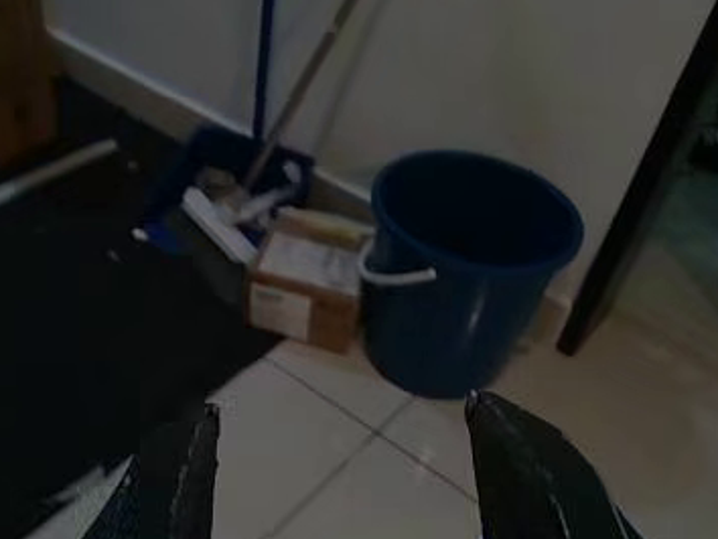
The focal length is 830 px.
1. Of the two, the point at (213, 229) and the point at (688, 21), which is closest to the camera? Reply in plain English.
It looks like the point at (688, 21) is nearer.
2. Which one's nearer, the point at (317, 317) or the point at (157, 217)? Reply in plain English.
The point at (317, 317) is closest.
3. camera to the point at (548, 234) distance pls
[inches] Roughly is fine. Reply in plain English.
Approximately 44 inches.
